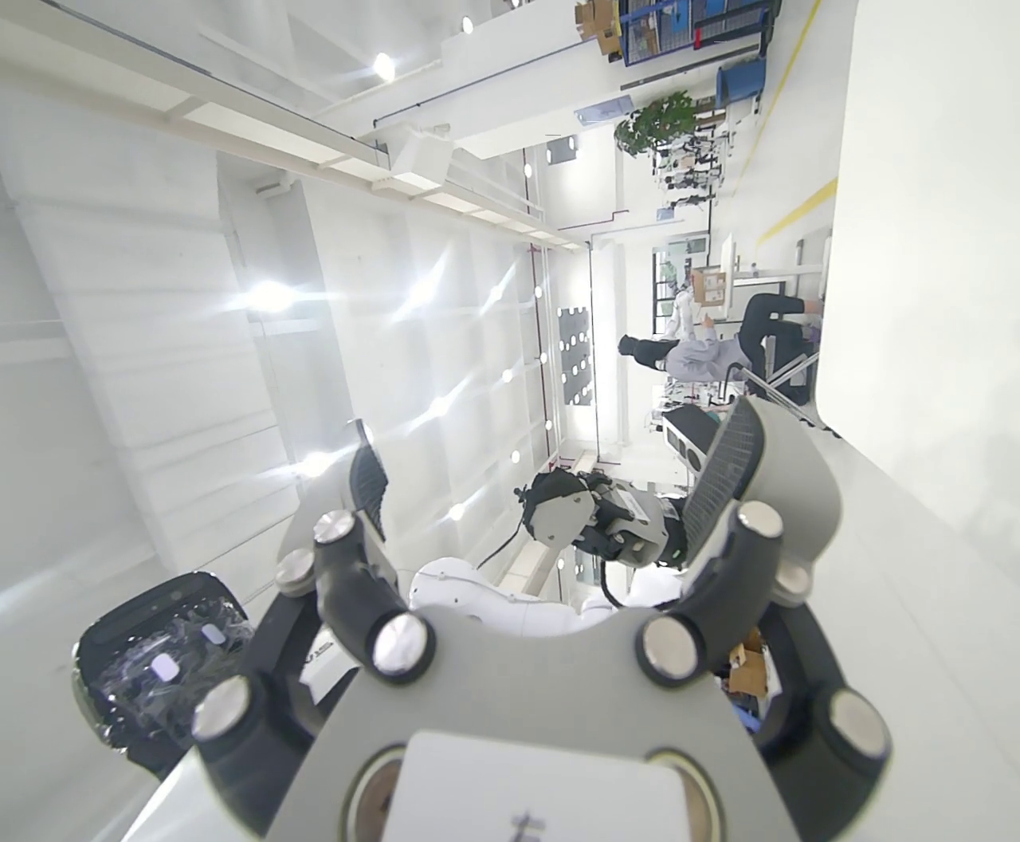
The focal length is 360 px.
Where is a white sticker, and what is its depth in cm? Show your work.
Location: (458, 788)
Opposite edges: (398, 786), (682, 786)
Apparent size = 682 − 398 = 284 px
Physical size ≈ 3.4 cm
Depth = focal length × physical size ÷ apparent size = 360 × 3.4 ÷ 284 = 4.3 cm
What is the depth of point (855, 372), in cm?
45.2
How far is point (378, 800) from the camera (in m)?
0.044
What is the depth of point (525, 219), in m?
7.299
